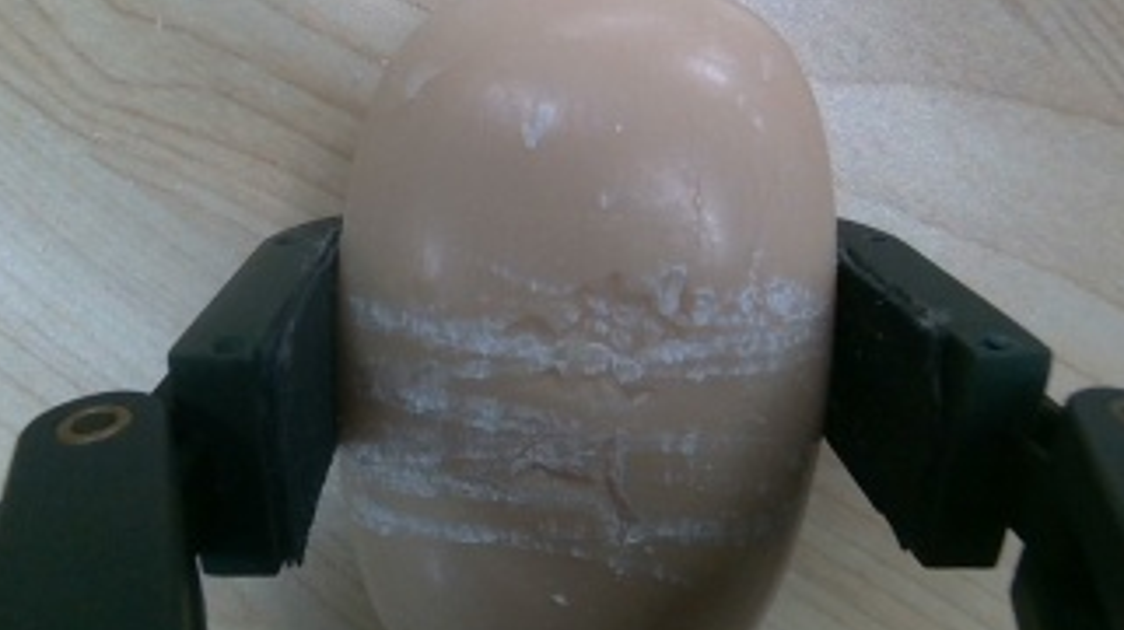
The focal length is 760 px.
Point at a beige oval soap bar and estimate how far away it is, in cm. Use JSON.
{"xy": [590, 232], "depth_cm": 7.4}
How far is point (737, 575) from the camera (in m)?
0.08
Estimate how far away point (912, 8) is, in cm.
10.3
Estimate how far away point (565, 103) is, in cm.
7.4
